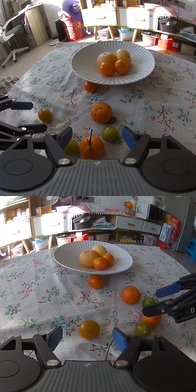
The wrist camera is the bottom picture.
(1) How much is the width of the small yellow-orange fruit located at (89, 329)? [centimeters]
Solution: 3.3cm.
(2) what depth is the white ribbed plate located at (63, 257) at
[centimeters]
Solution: 28.9cm.
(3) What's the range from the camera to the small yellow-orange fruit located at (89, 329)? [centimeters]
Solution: 16.4cm.
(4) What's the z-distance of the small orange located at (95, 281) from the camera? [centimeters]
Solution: 24.5cm.
